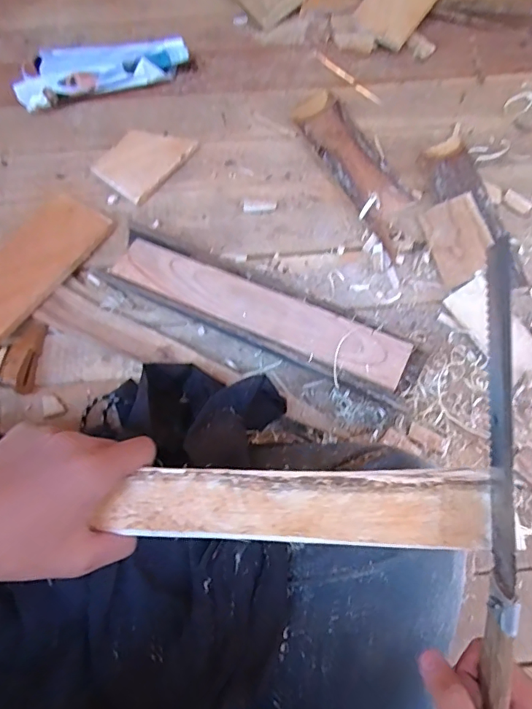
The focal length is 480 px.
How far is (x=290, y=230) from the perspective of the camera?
703mm

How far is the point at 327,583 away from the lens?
1.202ft

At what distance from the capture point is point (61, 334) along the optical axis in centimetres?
64.8

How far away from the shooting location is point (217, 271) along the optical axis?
0.63 m

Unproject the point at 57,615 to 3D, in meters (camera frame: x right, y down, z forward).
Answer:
(-0.160, 0.201, 0.371)

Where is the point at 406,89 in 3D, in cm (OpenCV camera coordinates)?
(23.1, -43.4, 79.7)

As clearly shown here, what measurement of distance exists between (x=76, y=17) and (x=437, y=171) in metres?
0.66

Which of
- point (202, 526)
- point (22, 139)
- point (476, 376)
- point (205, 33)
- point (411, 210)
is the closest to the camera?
point (202, 526)

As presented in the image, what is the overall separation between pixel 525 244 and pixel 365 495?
1.811 ft

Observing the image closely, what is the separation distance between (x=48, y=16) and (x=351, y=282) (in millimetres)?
707

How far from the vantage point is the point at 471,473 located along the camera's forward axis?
0.28 m

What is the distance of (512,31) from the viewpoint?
83.8 centimetres

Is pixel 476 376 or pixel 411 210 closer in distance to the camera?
pixel 476 376

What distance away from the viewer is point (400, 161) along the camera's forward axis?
74.4 centimetres

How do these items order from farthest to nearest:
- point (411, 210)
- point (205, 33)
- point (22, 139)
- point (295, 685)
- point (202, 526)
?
point (205, 33) > point (22, 139) > point (411, 210) > point (295, 685) > point (202, 526)

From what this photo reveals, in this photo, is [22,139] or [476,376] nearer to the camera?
[476,376]

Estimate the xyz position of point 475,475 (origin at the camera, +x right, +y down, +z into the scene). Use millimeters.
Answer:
(123, 71, 279)

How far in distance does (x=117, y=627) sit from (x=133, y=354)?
33.9cm

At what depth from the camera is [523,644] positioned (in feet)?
1.67

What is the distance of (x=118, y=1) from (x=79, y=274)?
1.770 ft

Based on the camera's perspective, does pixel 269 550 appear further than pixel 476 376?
No

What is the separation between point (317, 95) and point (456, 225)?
0.33 m

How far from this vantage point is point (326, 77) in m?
0.81
